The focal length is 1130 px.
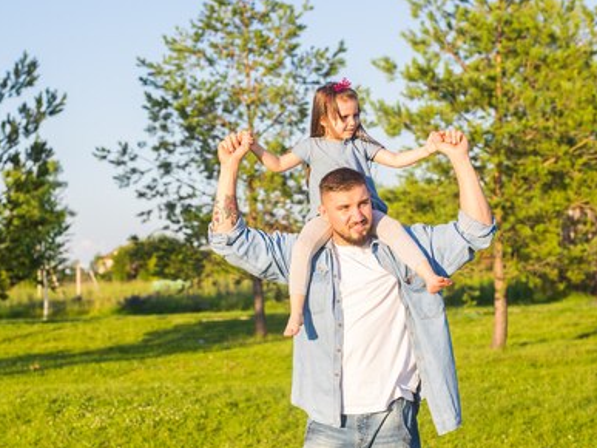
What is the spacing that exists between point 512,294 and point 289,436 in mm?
28042

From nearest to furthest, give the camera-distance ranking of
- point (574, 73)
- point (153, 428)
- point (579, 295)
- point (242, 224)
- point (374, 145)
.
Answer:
point (242, 224) → point (374, 145) → point (153, 428) → point (574, 73) → point (579, 295)

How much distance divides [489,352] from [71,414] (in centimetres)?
940

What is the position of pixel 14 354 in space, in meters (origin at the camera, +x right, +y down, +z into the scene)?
(-6.59, 3.03, 25.83)

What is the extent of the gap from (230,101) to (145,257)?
456cm

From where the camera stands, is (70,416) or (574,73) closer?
(70,416)

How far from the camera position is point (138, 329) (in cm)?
3022

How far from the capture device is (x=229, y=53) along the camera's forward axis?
89.7 ft

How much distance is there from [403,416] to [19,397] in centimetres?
1208

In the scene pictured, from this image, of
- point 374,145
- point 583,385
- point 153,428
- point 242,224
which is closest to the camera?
point 242,224

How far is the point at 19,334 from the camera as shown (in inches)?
1176

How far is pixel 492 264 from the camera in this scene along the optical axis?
73.5 feet

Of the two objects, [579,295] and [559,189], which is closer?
[559,189]

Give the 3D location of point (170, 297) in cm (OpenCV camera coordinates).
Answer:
(-464, 266, 4068)

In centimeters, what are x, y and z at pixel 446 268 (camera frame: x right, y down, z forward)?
(66, 19, 504)

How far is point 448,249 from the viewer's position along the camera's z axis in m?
5.01

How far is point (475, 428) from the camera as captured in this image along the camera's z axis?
12.8 metres

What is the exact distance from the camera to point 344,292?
506cm

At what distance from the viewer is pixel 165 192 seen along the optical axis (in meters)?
27.7

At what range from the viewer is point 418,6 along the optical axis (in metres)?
20.8

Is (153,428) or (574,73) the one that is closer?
(153,428)

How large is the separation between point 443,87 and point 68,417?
31.8 ft

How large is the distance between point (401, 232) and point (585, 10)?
54.5 ft
